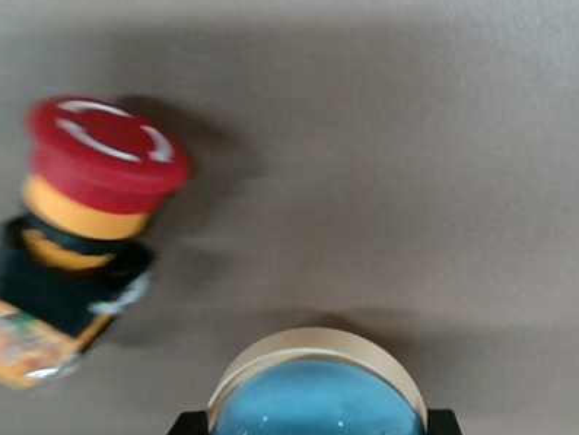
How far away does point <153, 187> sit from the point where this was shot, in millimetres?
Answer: 145 millimetres
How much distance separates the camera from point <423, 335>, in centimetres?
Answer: 17 centimetres
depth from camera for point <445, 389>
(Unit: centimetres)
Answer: 18 centimetres
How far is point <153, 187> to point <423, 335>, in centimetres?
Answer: 9 centimetres
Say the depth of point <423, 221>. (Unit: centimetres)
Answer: 16 centimetres
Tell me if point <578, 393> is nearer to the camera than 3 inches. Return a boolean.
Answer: False
